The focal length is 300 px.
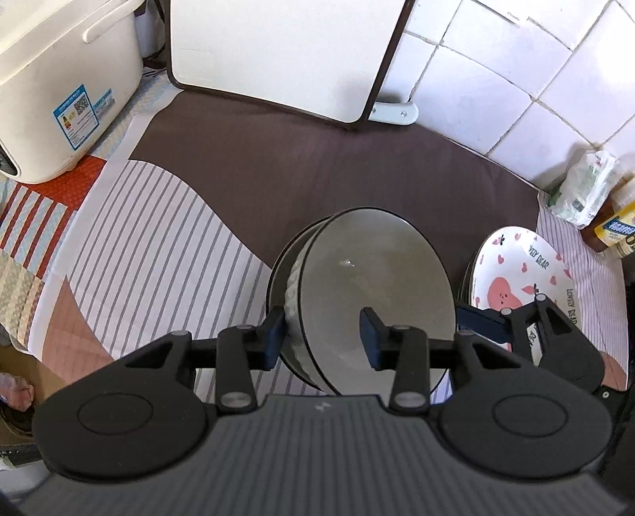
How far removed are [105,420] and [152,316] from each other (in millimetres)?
194

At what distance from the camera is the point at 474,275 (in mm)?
249

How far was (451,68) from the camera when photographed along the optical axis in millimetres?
256

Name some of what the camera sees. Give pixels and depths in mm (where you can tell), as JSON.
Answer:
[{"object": "cream appliance", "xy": [59, 79]}, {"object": "tiled wall", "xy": [495, 79], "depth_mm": 246}, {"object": "pink bear plate", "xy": [520, 273], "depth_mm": 280}, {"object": "bottle", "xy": [614, 234]}, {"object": "white board", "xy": [277, 52], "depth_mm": 246}, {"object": "bag", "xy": [584, 190]}]

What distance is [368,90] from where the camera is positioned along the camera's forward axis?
26.6 centimetres

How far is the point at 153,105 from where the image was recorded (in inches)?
11.34

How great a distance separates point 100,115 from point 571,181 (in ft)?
2.051

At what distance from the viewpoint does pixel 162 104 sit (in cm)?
29.1

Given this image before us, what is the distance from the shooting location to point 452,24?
207mm

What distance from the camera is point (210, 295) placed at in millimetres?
233

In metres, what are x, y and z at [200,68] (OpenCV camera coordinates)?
(-0.144, -0.221, 0.269)

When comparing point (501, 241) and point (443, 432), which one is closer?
point (443, 432)

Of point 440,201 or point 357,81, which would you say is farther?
point 440,201

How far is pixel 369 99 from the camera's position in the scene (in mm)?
275

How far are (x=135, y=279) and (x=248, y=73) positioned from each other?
24.2 cm

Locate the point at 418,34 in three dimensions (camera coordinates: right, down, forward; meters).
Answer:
(0.100, -0.235, 0.232)

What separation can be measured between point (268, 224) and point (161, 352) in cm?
19.4
